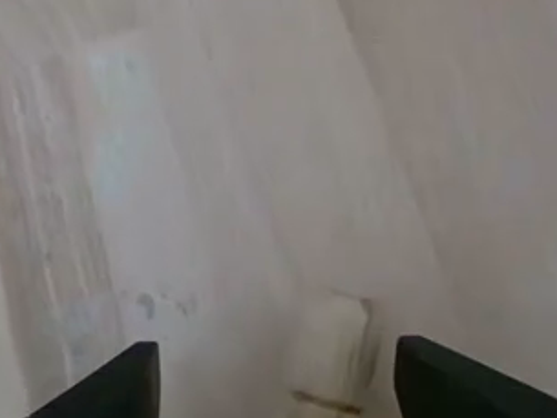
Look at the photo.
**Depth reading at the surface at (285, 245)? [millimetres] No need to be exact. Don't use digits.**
one hundred thirty-two millimetres

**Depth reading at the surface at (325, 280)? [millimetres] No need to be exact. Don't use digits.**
one hundred thirty millimetres

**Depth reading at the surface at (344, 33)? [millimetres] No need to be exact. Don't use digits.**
one hundred forty-five millimetres

